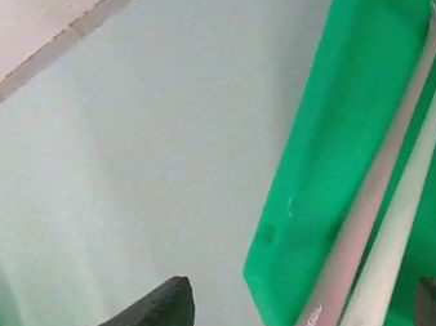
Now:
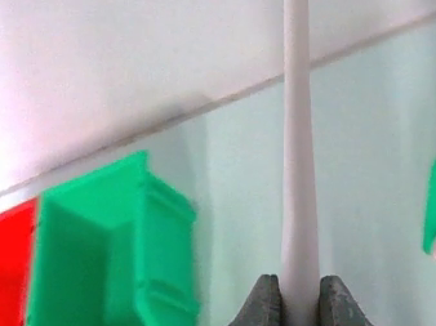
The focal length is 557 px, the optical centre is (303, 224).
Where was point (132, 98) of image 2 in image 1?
out of view
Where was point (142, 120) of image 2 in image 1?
out of view
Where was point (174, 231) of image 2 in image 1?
out of view
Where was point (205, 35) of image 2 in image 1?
out of view
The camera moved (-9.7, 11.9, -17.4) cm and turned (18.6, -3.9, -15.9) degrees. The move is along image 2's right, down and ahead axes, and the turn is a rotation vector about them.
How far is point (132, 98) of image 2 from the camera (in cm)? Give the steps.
Same point in image 1: out of view, so can't triangulate
Depth by eye ≈ 56.8 cm
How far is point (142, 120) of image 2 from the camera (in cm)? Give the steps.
Same point in image 1: out of view, so can't triangulate
Depth by eye ≈ 59.7 cm
